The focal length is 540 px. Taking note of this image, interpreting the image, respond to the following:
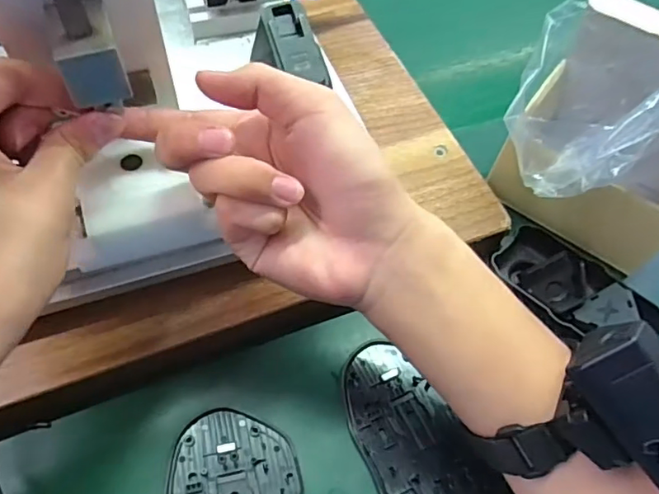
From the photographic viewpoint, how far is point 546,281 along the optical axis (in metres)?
0.363

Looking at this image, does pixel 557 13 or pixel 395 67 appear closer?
pixel 557 13

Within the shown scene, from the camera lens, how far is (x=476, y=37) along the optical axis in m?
0.812

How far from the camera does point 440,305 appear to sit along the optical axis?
24.7 centimetres

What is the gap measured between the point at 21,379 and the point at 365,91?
0.313 meters

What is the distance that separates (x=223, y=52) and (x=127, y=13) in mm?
159

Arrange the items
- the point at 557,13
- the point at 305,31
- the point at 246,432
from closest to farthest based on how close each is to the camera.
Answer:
the point at 246,432
the point at 557,13
the point at 305,31

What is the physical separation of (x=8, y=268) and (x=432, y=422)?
0.235 meters

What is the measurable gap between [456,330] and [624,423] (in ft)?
0.252

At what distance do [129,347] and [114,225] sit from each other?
77 millimetres

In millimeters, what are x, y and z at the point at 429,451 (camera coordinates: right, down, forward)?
(59, 121, 306)

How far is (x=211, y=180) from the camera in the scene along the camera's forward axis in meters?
0.235

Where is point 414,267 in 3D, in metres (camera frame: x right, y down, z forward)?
(0.038, 0.011, 0.247)

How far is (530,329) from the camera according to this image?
254 millimetres

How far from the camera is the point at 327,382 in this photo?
0.327 metres

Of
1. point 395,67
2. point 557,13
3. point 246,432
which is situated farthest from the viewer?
point 395,67

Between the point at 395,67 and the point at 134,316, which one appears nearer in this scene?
the point at 134,316

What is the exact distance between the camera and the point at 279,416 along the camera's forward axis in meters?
0.314

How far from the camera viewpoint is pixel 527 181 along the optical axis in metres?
0.352

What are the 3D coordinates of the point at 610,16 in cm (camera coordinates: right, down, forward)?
(15.3, -12.2, 31.7)

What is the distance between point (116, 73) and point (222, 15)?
0.632 ft

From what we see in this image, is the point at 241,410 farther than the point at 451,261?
Yes

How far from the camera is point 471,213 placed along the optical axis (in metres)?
0.370
